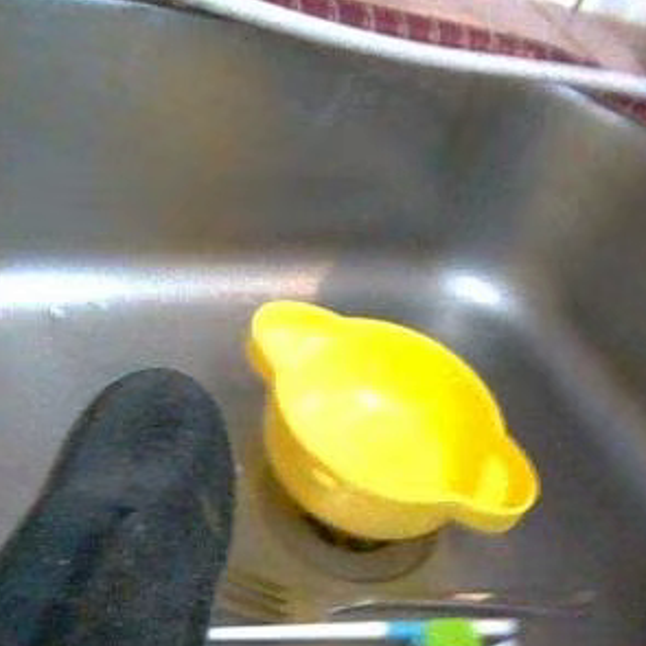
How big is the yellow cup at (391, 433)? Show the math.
True size ≈ 12.4 cm
Edges: (268, 405), (531, 465)
Size in the image = √((531 − 268)² + (465 − 405)²) = 270 px
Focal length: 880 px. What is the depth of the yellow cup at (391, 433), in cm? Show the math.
Depth = focal length × true size / size in the image = 880 × 12.4 / 270 = 40.4 cm
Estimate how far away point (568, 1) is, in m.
0.586
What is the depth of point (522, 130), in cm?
50.1
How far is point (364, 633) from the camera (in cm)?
37.1
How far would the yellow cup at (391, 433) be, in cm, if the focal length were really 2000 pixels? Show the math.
Depth = focal length × true size / size in the image = 2000 × 12.4 / 270 = 91.9 cm
